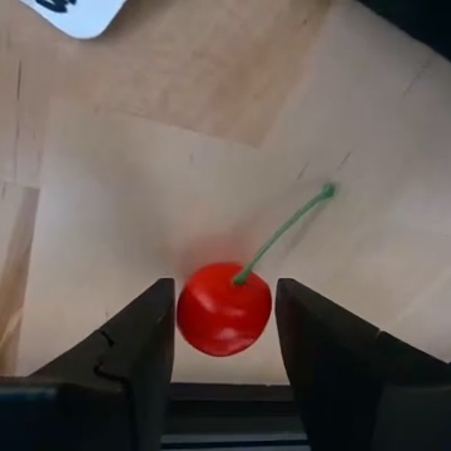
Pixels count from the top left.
1. How far would the fingers have to move in a straight line to touch the red cherry? Give it in meters.
0.01 m
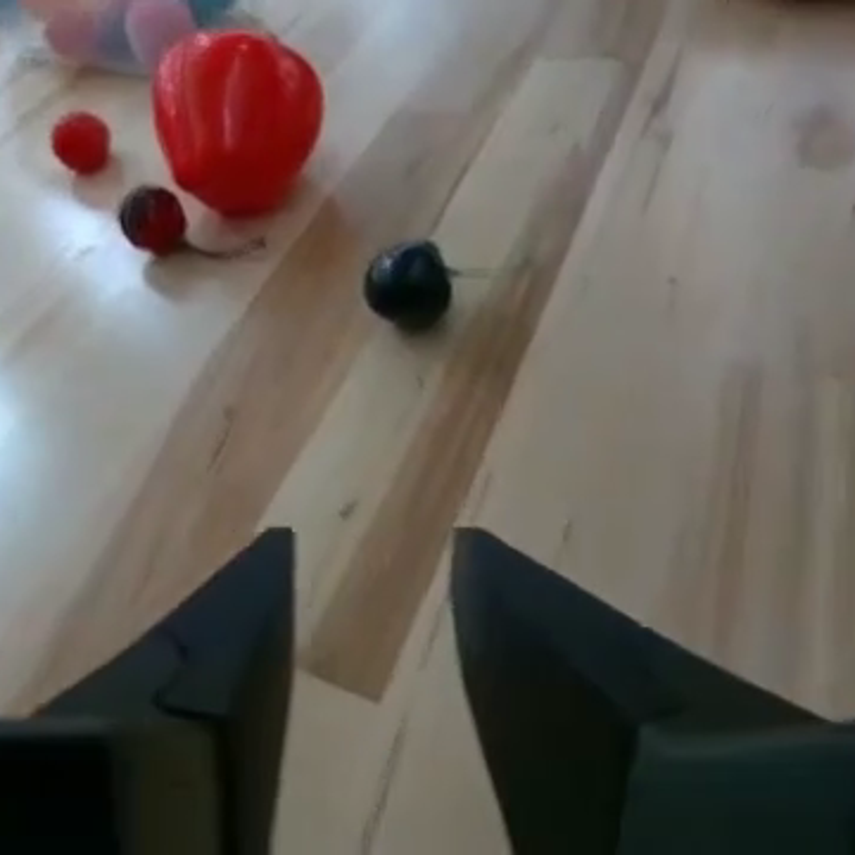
2. How far would the fingers have to move in a straight line to touch the pepper @ 236,117?
A) 0.38 m
B) 1.51 m
C) 0.19 m
D) 0.75 m
C)
